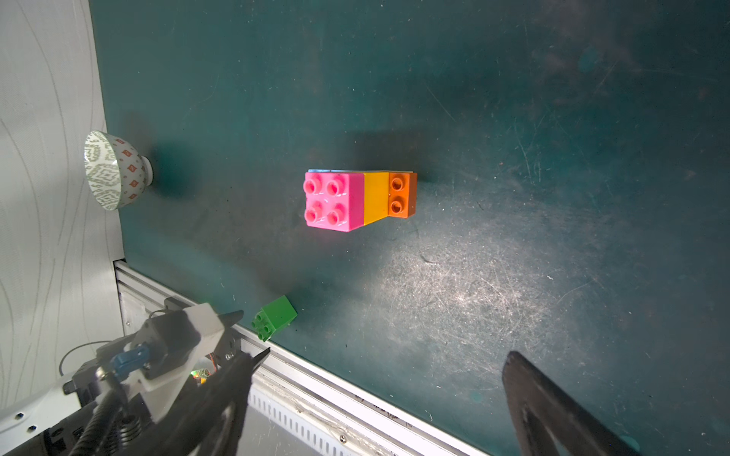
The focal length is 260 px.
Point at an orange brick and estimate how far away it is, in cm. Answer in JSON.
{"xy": [401, 182], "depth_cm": 19.5}
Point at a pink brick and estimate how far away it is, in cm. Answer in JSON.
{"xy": [333, 190], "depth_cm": 15.4}
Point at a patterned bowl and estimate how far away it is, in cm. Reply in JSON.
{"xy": [118, 170], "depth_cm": 38.9}
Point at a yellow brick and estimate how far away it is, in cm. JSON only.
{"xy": [376, 179], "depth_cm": 17.8}
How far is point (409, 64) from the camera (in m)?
0.234
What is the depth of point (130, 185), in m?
0.406
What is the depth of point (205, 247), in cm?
42.1
